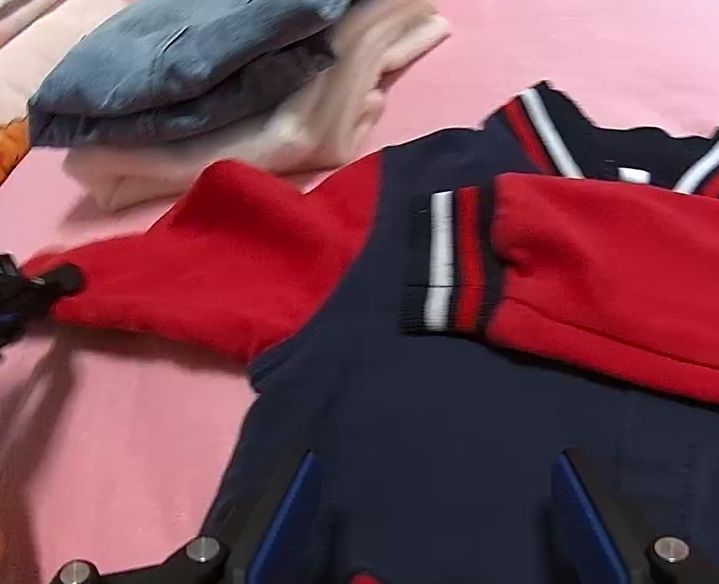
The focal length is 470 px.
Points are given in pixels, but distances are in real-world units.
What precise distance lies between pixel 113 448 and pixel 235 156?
178mm

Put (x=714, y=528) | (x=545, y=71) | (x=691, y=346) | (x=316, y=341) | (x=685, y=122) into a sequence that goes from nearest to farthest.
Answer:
(x=714, y=528), (x=691, y=346), (x=316, y=341), (x=685, y=122), (x=545, y=71)

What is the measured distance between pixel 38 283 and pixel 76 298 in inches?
1.19

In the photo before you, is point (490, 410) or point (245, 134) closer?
point (490, 410)

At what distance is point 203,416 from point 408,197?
13.3 centimetres

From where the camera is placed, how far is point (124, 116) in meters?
0.283

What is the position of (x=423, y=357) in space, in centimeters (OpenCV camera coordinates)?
(2.3, 2.3, 16.2)

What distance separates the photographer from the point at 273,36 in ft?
0.718

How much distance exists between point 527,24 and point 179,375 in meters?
0.384

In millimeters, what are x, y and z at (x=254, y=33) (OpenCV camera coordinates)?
(-62, -140, 222)

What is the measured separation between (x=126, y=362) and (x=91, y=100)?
0.192 meters

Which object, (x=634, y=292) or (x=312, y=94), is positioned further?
(x=312, y=94)

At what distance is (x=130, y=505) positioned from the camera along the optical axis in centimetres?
17.0

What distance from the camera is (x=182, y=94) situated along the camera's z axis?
258 millimetres

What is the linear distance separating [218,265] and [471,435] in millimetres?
151

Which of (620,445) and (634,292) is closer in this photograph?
(620,445)

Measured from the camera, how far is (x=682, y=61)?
255 millimetres

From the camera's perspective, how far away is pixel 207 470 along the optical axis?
0.170 metres

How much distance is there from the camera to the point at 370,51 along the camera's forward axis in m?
0.294

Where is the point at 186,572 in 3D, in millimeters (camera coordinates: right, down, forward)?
(-33, 48, 67)

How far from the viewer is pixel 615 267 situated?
15.5cm

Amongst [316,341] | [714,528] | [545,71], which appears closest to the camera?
[714,528]

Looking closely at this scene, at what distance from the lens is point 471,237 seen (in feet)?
0.613
